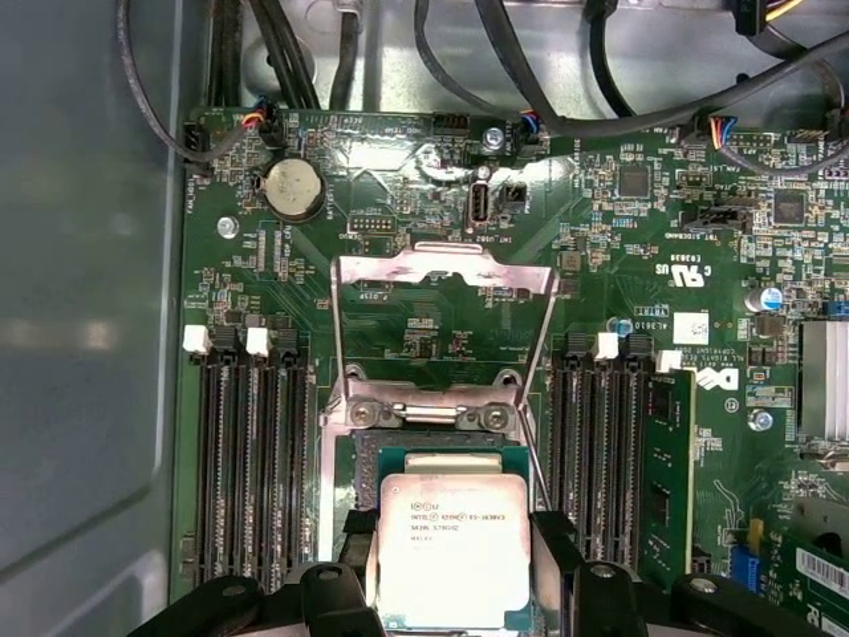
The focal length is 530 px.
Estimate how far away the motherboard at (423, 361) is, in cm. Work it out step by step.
Actual size ~ 22.1 cm
Edge pixels: (184, 349), (840, 384)
Size in the image = sqrt((840 - 184)**2 + (384 - 349)**2) = 657 px
Depth = focal length * actual size / size in the image = 530 * 22.1 / 657 = 17.8 cm
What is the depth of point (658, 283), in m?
0.190
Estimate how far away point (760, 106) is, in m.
0.205
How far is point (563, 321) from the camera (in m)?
0.189
